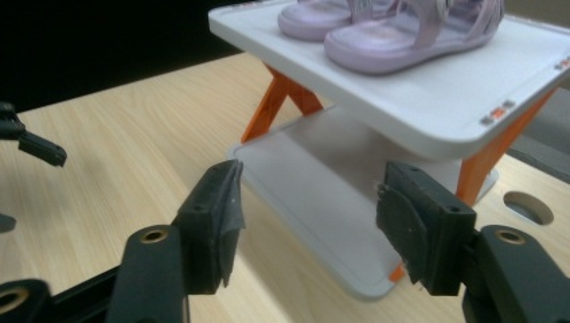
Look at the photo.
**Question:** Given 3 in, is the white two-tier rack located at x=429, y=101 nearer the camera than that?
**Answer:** No.

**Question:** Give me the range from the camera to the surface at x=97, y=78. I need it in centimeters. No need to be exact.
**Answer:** 69

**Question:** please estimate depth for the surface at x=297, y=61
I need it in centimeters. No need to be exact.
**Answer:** 19

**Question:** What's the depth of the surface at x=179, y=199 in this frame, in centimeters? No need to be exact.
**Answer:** 32

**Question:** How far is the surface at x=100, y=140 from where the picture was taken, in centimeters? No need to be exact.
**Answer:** 38

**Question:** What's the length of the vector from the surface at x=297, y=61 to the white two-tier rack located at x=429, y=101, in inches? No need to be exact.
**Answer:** 3

